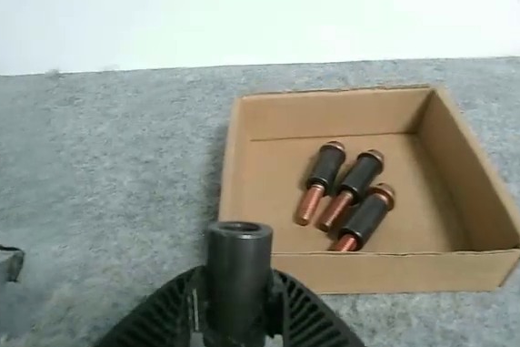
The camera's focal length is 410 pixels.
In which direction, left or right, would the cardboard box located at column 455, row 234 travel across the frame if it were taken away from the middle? Right
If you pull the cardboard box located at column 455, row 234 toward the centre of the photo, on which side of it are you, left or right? Left
